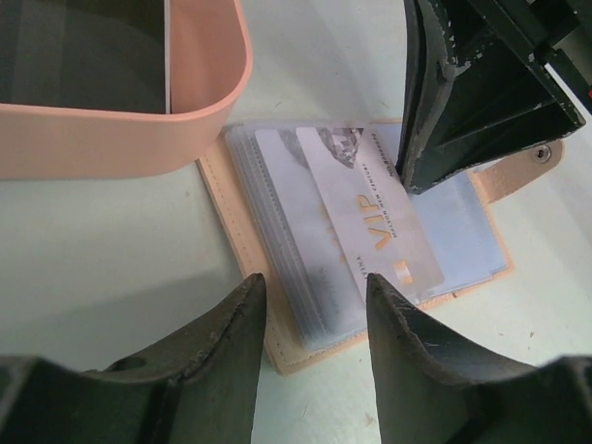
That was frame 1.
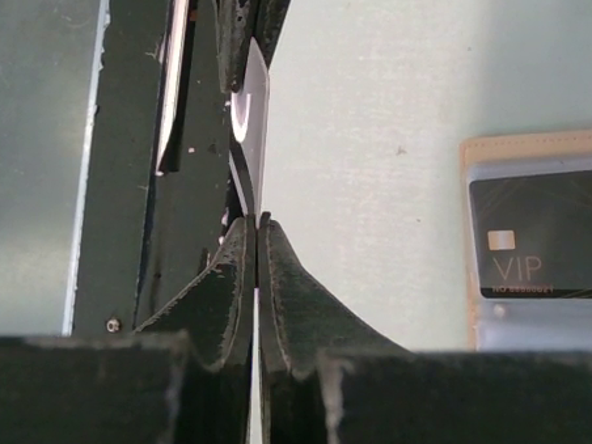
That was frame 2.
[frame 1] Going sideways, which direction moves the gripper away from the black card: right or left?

right

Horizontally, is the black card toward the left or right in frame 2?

right

